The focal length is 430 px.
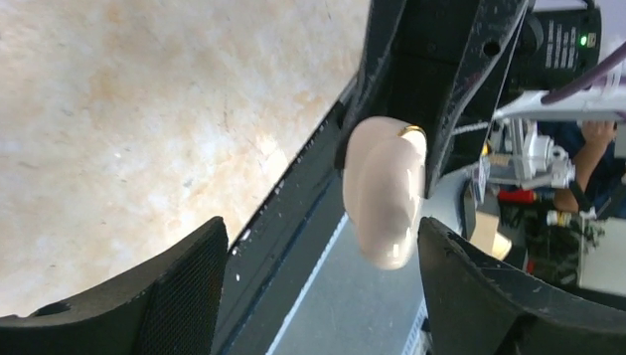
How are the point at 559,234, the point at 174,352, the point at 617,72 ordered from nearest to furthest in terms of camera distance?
the point at 174,352 → the point at 617,72 → the point at 559,234

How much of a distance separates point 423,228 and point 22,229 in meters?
0.236

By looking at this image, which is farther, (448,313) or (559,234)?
(559,234)

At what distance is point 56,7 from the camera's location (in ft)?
0.840

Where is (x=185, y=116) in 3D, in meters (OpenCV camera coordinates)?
(-0.101, -0.048, 0.341)

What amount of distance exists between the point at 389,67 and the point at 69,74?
195 mm

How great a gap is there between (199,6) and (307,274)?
30.1cm

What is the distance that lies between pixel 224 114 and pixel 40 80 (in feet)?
0.480

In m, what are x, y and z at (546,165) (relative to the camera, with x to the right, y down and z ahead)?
(0.669, -0.034, 1.210)

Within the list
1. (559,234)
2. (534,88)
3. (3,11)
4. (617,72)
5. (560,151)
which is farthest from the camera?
(559,234)

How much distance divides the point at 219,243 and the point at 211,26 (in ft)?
0.868

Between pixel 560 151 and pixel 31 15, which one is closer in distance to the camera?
pixel 31 15

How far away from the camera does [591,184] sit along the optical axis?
1.394m

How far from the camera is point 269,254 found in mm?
438

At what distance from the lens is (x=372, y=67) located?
0.686ft

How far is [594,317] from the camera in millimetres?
66

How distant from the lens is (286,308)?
0.462 meters

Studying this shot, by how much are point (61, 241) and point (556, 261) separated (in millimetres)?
6036

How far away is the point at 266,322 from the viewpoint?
1.433 feet

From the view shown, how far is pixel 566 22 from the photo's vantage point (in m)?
0.268

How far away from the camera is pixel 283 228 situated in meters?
0.452

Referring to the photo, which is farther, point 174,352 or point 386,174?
point 386,174

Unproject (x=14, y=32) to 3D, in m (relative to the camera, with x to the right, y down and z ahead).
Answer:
(-0.167, -0.081, 0.240)
